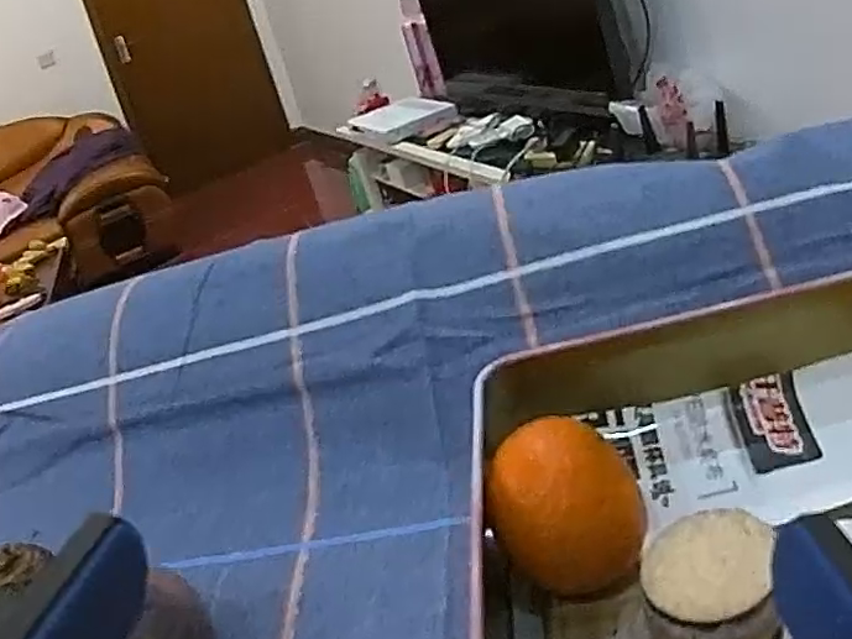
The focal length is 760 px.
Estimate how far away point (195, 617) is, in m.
0.19
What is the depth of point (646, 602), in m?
0.16
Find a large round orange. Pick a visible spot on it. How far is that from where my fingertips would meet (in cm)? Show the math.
Where the fingertips would meet: at (453, 503), depth ≈ 13.1 cm
Large round orange: at (563, 499), depth ≈ 18.1 cm
Forward = object depth - fingertip depth = 18.1 - 13.1 = 5.0 cm
Right of the fingertips ≈ 2.7 cm
Down from the fingertips ≈ 1.3 cm
Total distance = sqrt(forward^2 + right^2 + down^2) = sqrt(5.0^2 + 2.7^2 + 1.3^2) = 5.8 cm
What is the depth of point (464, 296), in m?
0.28
